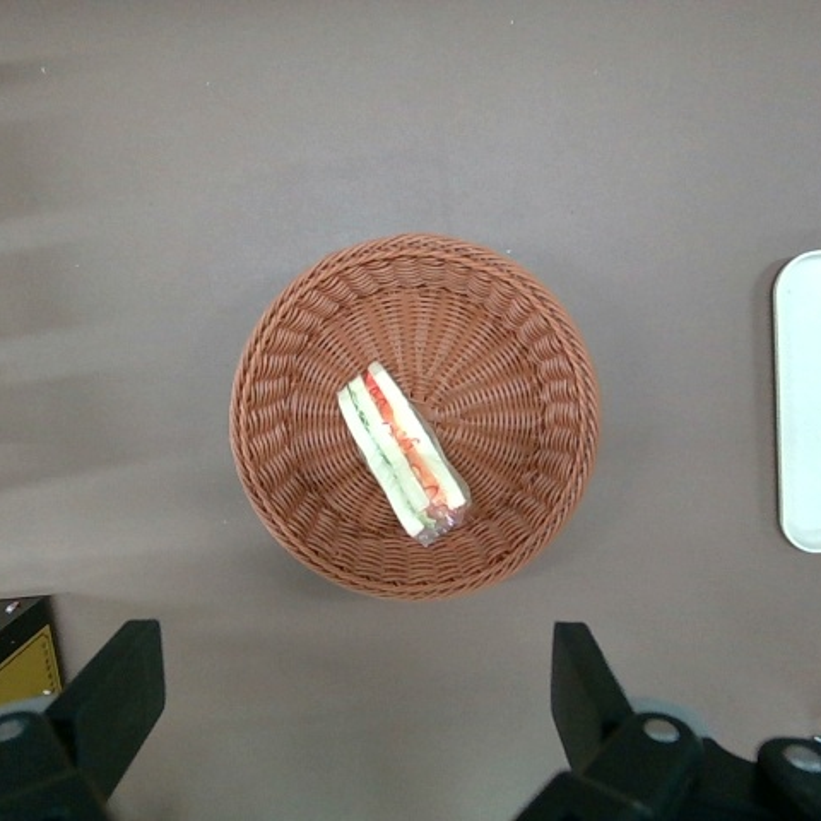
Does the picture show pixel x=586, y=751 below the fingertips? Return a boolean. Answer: true
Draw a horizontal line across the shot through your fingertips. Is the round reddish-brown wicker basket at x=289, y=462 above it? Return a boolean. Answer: true
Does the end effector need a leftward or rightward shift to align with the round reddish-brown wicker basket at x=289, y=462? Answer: left
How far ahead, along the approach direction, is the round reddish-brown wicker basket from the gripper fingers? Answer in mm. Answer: around 404 millimeters
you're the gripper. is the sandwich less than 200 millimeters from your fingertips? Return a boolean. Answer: false
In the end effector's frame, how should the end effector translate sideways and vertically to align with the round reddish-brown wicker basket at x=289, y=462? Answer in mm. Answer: left: 90 millimeters; down: 52 millimeters
